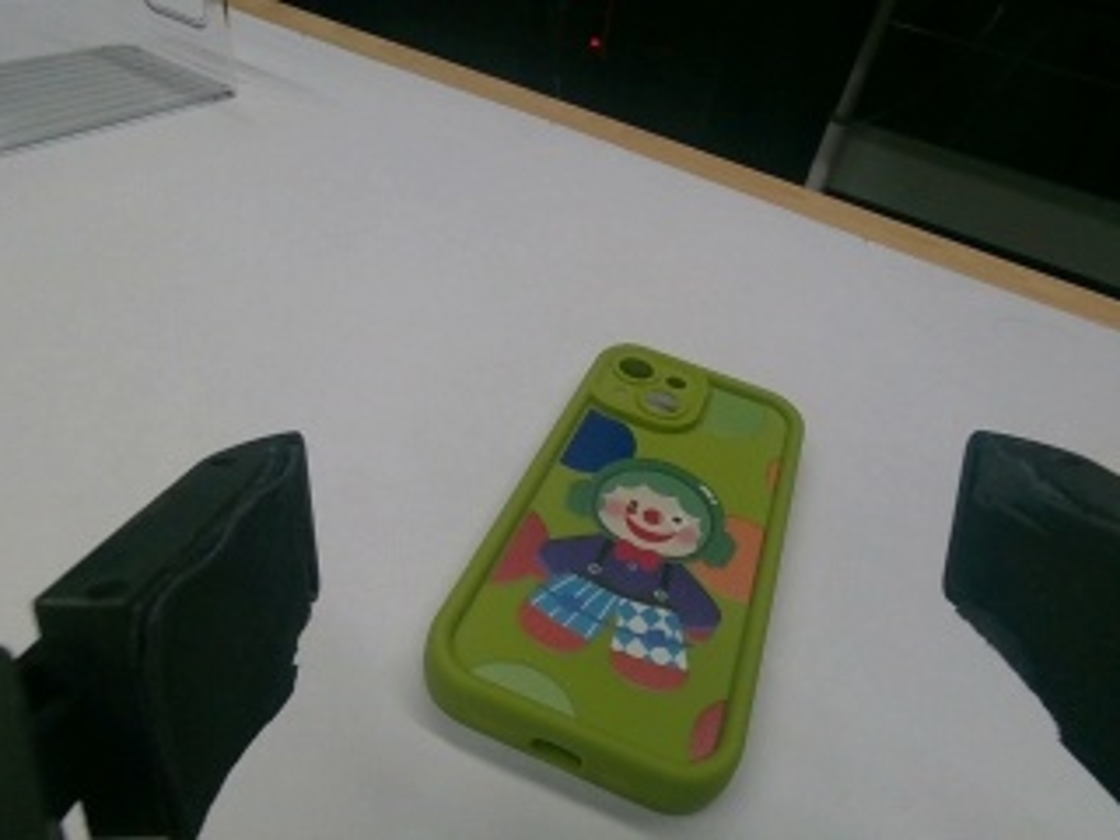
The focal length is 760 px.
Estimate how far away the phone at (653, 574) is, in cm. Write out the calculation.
Actual size ≈ 7.4 cm
Endpoints: (504, 507), (766, 626)
Size in the image = √((766 - 504)² + (626 - 507)²) = 288 px
Distance from the camera = focal length · actual size / size in the image = 760 · 7.4 / 288 = 19.5 cm
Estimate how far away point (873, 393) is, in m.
0.301
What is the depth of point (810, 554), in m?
0.230
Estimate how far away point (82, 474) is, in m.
0.206
